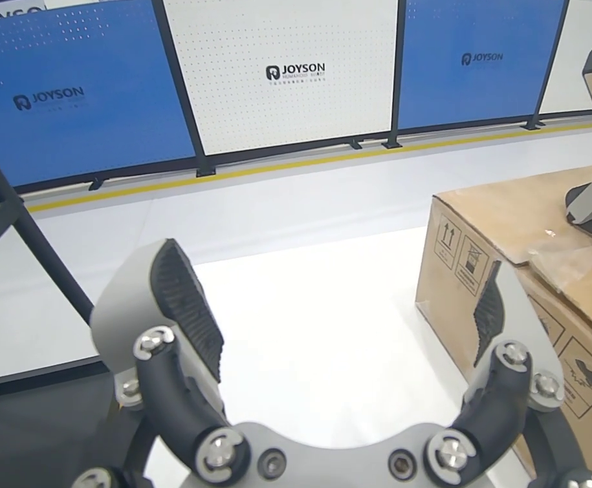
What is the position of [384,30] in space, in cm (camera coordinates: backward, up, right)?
(-204.2, 147.3, 59.7)

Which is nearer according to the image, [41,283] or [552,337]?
[552,337]

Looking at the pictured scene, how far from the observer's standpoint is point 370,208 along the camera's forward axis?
1.786 m

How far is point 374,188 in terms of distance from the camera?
197.1 cm

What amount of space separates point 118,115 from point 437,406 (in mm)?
2382

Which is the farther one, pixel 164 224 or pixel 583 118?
pixel 583 118

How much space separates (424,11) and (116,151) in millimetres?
2315

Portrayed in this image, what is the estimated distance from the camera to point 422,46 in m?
2.140

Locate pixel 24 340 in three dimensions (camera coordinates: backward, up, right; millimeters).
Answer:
(-1268, -375, -1053)

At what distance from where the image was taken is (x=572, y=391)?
0.171 m

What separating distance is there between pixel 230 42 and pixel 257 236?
1251mm

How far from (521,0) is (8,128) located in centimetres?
357.6

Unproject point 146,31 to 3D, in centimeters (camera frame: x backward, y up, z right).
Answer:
(-182.1, 120.9, -85.4)

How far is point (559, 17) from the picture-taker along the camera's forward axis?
6.829ft

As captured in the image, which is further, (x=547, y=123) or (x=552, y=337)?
(x=547, y=123)

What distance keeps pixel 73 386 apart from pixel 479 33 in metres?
2.985

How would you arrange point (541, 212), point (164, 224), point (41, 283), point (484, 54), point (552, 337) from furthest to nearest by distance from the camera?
point (484, 54) → point (164, 224) → point (41, 283) → point (541, 212) → point (552, 337)

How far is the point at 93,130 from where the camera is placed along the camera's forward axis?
82.01 inches

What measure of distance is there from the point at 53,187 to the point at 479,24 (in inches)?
128.17

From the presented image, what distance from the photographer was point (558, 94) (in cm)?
244.1

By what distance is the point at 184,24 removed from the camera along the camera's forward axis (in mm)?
1842

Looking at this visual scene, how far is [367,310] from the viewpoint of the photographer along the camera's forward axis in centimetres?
39.7

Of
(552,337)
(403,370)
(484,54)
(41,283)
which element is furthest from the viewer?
(484,54)
